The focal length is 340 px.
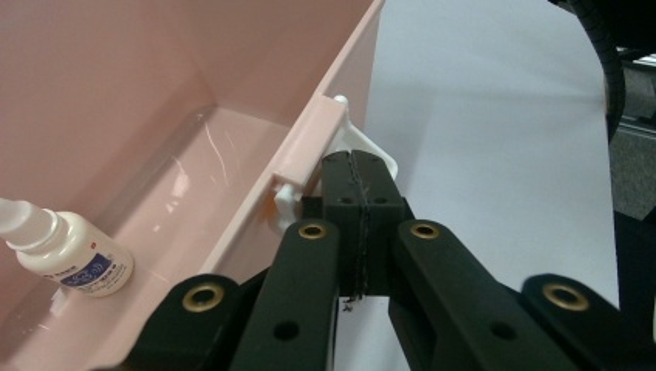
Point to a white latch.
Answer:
(381, 152)

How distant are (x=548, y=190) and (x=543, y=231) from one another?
34 mm

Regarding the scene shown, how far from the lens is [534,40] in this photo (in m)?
0.332

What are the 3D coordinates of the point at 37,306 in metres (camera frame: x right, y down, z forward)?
(-0.165, 0.069, 0.190)

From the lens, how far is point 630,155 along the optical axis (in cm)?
95.4

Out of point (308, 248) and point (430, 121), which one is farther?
point (430, 121)

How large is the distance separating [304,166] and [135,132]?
0.662ft

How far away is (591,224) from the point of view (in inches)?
8.60

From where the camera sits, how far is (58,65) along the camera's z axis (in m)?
0.176

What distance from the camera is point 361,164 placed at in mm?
97

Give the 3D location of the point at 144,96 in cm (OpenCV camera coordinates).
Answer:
(-12.7, -6.2, 23.1)

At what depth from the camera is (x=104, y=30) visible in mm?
193

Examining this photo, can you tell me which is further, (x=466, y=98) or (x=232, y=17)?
(x=466, y=98)

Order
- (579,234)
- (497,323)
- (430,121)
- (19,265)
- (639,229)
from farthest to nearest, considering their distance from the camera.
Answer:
1. (639,229)
2. (430,121)
3. (579,234)
4. (19,265)
5. (497,323)

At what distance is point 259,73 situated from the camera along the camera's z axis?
233 mm

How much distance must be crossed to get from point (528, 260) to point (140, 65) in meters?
0.278

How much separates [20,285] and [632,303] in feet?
1.457

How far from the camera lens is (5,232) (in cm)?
13.6
